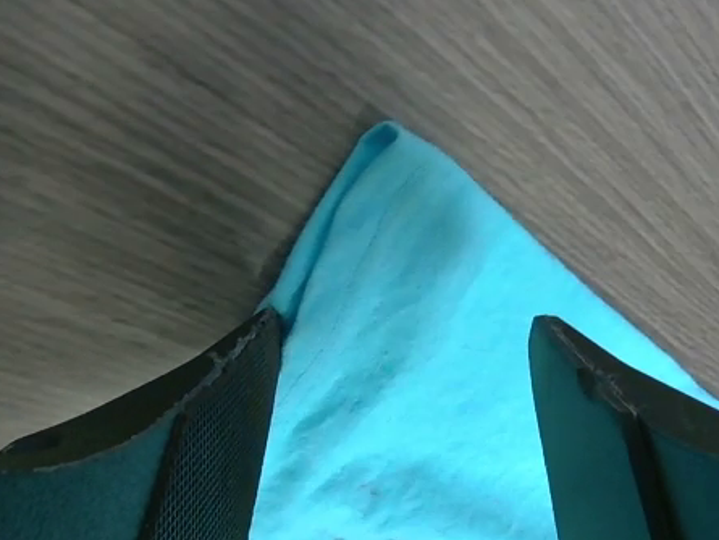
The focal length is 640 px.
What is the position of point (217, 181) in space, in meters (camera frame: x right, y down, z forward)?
(-0.030, -0.019, 0.137)

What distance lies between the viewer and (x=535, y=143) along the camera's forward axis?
0.166 meters

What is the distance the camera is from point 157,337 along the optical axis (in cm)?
14.5

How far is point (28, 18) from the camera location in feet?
0.372

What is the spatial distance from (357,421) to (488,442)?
52mm

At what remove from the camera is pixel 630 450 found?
8.1cm

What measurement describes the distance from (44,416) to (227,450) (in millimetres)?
55

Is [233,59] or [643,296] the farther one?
[643,296]

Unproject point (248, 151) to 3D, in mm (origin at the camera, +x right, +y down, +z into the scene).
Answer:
(-23, -25, 137)

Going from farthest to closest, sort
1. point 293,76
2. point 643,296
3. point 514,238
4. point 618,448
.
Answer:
point 643,296 → point 514,238 → point 293,76 → point 618,448

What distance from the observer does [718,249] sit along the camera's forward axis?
21.6cm

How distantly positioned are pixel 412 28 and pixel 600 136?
6.8cm

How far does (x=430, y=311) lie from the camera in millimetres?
173

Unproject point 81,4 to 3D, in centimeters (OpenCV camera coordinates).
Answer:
(-4.9, -4.7, 11.5)

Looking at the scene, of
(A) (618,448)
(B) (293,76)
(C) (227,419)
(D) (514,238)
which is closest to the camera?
(A) (618,448)

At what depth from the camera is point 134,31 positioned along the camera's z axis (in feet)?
0.394

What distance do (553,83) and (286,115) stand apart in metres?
0.072

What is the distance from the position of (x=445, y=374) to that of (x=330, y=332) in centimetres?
4.1

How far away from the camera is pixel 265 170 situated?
0.140 metres

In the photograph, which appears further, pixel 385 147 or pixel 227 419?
pixel 385 147

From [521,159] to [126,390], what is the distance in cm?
11.2

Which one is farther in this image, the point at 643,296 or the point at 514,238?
the point at 643,296

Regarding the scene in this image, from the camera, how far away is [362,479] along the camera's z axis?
7.36 inches
